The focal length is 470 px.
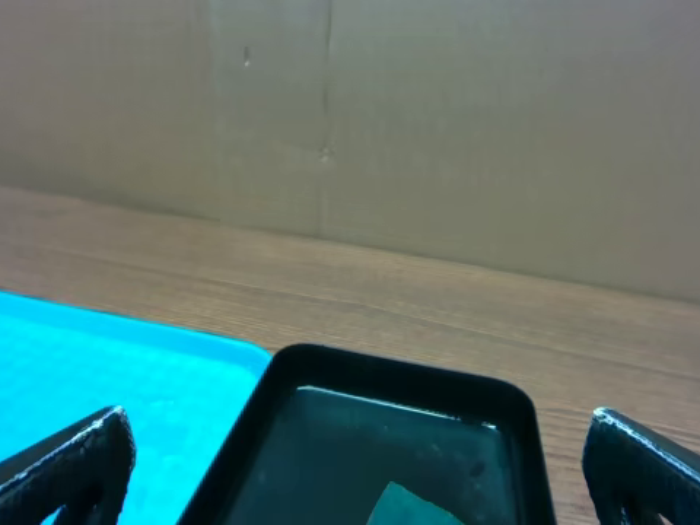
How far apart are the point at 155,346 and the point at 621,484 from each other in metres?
0.395

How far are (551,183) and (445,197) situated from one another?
0.417 ft

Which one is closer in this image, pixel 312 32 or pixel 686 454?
pixel 686 454

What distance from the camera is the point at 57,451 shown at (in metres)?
0.074

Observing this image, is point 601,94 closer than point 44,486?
No

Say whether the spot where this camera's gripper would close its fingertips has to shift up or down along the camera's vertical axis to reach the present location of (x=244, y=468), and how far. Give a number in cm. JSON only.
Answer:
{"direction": "down", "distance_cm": 9.6}

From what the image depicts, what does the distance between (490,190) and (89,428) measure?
558 mm

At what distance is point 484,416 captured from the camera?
35.1 cm

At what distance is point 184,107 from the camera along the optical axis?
623 millimetres

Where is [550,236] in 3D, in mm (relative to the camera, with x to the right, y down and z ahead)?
(253, -32, 592)

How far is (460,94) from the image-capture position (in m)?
0.540

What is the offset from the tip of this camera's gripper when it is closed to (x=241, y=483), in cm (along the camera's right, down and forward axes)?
(-6.7, 10.1, 19.5)

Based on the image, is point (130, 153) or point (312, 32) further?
point (130, 153)

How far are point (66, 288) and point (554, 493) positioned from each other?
18.93 inches

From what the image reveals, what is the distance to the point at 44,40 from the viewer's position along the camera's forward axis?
0.631 metres

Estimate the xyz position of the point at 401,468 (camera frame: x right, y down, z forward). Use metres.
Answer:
(0.035, 0.137, 0.314)

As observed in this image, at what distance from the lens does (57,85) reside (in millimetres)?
658

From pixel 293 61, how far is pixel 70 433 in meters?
0.554

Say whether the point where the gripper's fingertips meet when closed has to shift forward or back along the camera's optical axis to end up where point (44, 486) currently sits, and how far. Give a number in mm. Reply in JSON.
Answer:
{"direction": "back", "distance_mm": 24}

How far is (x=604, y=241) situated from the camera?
57.9cm

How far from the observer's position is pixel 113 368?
380 mm

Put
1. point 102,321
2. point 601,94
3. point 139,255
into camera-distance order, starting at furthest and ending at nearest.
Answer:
point 139,255
point 601,94
point 102,321

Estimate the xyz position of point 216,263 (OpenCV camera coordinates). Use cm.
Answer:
(-16.0, 0.1, 57.0)

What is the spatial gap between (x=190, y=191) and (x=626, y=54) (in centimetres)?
56.6

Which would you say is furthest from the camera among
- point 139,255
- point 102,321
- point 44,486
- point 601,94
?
point 139,255

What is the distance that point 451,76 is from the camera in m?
0.533

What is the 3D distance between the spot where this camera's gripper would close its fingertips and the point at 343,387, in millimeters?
284
